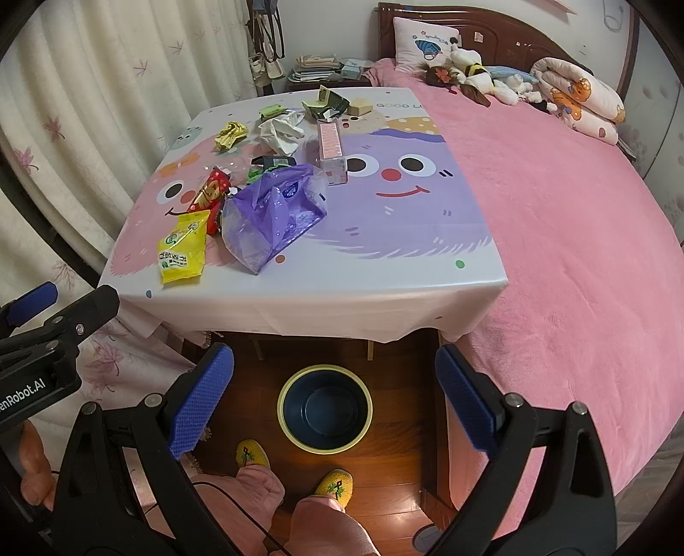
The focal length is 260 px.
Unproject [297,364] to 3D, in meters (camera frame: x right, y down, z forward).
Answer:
(-0.152, 0.325, 0.939)

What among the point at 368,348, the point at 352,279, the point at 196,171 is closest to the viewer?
the point at 352,279

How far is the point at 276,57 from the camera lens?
3.770 feet

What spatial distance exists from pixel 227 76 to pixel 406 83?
0.933 meters

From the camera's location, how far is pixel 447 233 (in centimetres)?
37.2

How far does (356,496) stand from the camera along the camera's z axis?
2.216ft

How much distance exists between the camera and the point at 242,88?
1.066 metres

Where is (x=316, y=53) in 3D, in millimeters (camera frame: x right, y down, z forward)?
(-148, -1553, 1339)

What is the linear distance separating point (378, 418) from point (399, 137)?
860mm

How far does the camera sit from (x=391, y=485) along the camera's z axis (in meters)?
0.690

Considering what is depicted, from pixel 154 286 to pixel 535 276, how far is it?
2.544ft

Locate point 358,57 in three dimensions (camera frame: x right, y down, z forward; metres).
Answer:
(0.140, -1.552, 1.385)

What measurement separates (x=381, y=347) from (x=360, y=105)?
0.808 meters

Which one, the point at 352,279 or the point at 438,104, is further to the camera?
the point at 438,104

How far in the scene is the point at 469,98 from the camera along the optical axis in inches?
41.32

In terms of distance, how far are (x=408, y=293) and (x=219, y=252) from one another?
0.919ft

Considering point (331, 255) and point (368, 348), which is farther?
point (368, 348)

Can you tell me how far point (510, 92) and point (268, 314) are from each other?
172.8cm

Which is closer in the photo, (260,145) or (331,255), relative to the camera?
(331,255)

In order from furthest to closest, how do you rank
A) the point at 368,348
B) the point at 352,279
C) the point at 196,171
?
the point at 368,348 > the point at 196,171 > the point at 352,279

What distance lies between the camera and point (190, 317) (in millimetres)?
402

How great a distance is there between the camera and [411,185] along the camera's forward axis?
429 millimetres

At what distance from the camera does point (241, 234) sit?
32.1 cm
